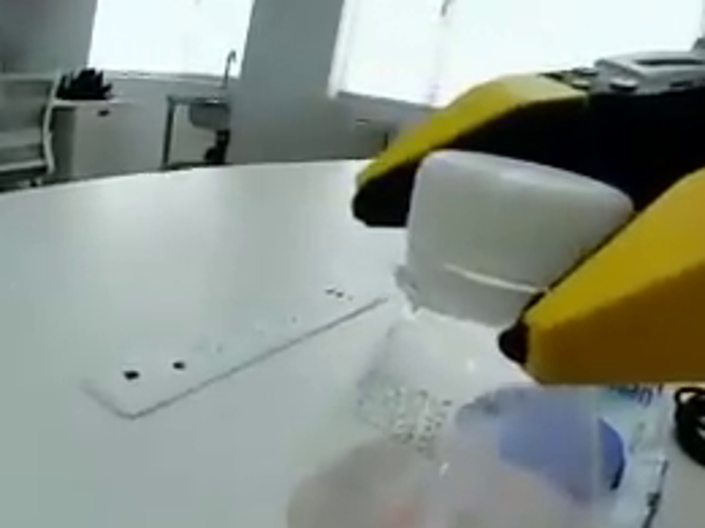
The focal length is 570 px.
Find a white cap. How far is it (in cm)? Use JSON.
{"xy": [470, 212], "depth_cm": 7.2}
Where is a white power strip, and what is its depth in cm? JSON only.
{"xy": [231, 353], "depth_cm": 37.7}
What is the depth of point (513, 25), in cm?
234.3
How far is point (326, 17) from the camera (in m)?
2.63
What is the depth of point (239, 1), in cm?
288.4
